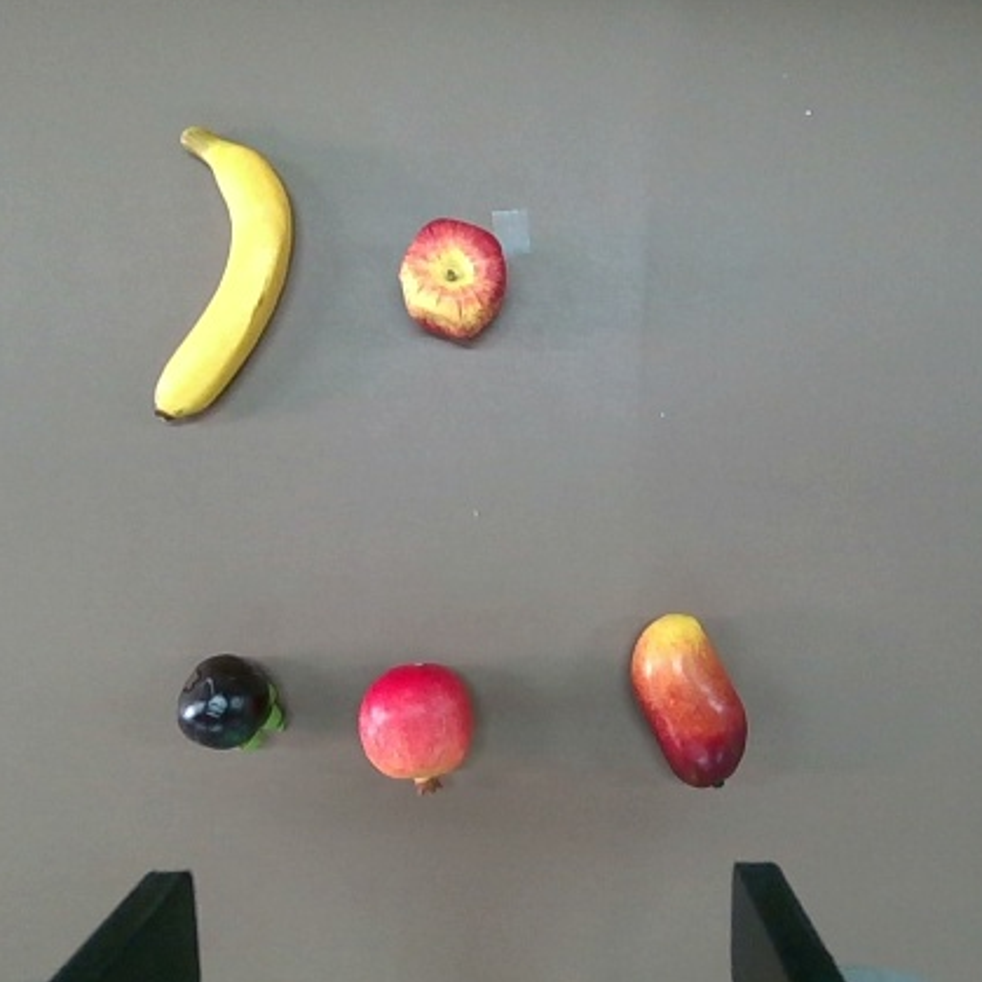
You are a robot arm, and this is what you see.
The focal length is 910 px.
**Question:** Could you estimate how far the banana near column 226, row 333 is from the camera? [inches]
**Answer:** 23.3 in

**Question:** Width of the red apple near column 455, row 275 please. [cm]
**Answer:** 6.4 cm

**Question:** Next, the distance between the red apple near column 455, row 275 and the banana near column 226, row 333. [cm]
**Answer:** 15.8 cm

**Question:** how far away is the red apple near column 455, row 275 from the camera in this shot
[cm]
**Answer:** 56.5 cm

